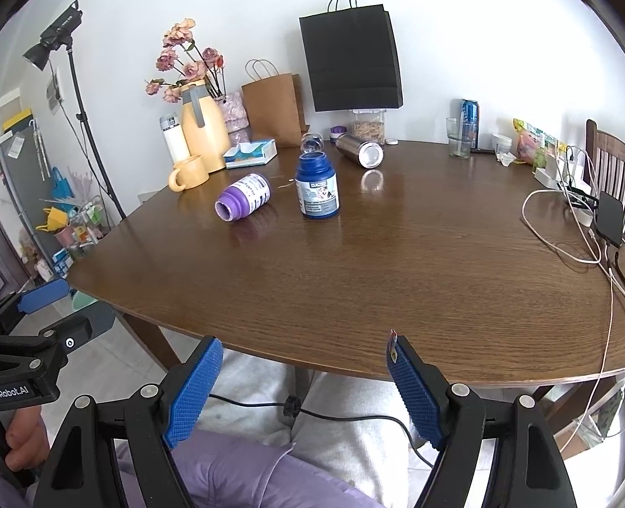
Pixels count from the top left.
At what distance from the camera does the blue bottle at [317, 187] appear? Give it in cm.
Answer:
It's about 35.7 centimeters away.
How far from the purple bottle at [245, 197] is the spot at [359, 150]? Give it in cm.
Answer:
Straight line: 27.1 centimeters.
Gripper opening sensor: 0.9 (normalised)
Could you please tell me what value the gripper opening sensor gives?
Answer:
0.9 (normalised)
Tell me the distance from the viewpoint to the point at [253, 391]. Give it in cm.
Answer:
Somewhere near 31.6 centimeters.
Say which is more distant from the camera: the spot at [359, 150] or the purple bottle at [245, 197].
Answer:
Probably the spot at [359, 150].
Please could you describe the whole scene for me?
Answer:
A dark brown table stands against a white wall, with bottles, a yellow pitcher-like vase of flowers, paper bags and white cables on or around it. Two black grippers with blue pads reach in from the front, and a person's legs and part of a hand are visible below. A black lamp-like stand and a cluttered area are on the left.
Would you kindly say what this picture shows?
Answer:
It shows two black grippers with blue pads in front of a brown wooden table that holds bottles, a vase of flowers and other household items.
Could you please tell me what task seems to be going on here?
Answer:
Handling items on a table
